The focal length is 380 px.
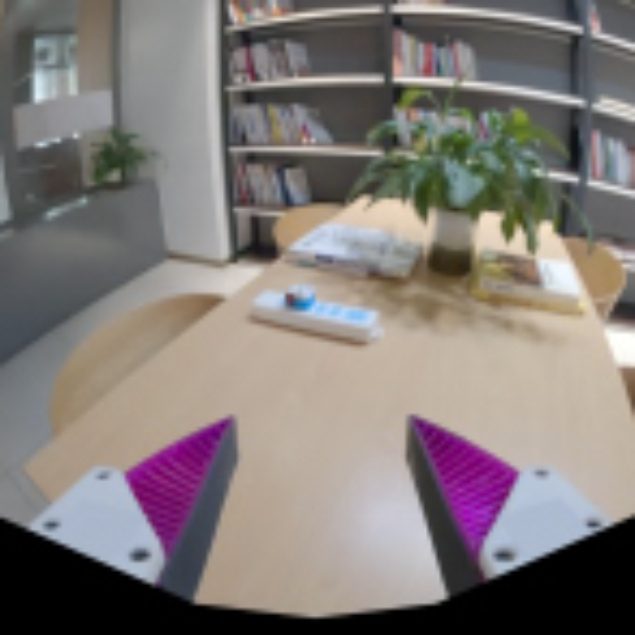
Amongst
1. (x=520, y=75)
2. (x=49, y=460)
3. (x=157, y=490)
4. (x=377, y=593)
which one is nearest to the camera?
(x=157, y=490)

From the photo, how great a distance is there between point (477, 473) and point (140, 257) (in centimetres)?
273.7

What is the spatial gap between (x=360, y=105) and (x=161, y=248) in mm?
1755

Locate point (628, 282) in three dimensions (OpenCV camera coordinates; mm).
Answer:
(2042, -152, 1830)

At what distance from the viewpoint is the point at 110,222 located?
7.026ft

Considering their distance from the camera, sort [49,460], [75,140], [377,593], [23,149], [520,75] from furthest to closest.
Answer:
1. [75,140]
2. [23,149]
3. [520,75]
4. [49,460]
5. [377,593]

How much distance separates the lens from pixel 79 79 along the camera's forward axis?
1.925m

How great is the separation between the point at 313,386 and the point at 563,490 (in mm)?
398

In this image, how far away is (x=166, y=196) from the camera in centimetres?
249.4

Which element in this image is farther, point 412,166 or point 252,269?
point 252,269

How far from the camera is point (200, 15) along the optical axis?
1.716m

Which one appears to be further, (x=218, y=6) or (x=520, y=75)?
(x=218, y=6)

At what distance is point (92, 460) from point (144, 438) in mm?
72

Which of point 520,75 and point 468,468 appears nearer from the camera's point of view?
point 468,468

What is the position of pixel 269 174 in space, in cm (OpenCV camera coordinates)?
(-30.6, -90.7, 228.9)

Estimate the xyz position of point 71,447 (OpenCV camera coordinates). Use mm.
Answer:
(-294, 166, 364)

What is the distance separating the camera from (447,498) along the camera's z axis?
99 millimetres

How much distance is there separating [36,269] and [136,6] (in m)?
2.058

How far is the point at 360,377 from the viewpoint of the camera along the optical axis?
484 mm

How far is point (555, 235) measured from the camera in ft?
3.093

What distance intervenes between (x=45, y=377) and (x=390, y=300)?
5.700 feet

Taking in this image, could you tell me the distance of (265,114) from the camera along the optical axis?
2.096m

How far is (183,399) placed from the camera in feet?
1.478
